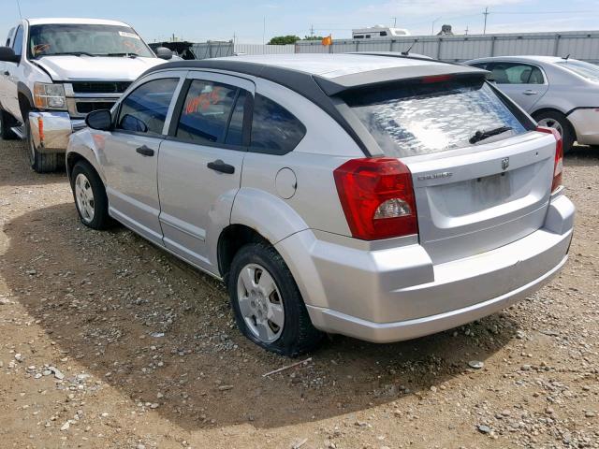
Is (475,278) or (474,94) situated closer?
(475,278)

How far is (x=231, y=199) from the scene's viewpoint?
3.39 meters

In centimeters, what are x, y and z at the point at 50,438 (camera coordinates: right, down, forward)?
(-120, 103, 278)

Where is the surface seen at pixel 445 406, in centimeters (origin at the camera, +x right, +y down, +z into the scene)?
(75, 94, 299)

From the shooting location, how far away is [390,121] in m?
3.00

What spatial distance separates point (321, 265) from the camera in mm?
2871

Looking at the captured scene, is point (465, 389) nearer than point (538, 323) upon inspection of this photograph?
Yes

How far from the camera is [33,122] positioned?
7574mm

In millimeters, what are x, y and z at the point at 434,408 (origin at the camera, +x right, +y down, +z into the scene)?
(697, 948, 2973)

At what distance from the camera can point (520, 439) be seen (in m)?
2.75

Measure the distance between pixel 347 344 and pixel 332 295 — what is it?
0.77 meters

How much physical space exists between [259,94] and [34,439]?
7.09 ft

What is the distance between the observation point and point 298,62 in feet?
11.8

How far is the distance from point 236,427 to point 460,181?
1658 mm

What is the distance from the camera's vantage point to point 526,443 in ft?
8.89

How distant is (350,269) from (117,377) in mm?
1522

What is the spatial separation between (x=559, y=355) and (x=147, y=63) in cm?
711

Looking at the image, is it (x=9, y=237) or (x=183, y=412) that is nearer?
(x=183, y=412)

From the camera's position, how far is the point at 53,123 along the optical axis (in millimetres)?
7445

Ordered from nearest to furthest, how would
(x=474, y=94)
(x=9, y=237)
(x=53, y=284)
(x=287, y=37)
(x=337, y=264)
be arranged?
(x=337, y=264), (x=474, y=94), (x=53, y=284), (x=9, y=237), (x=287, y=37)

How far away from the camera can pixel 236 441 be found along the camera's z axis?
9.07 feet

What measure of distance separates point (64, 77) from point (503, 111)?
239 inches

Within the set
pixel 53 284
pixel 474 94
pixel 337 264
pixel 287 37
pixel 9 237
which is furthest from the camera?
pixel 287 37
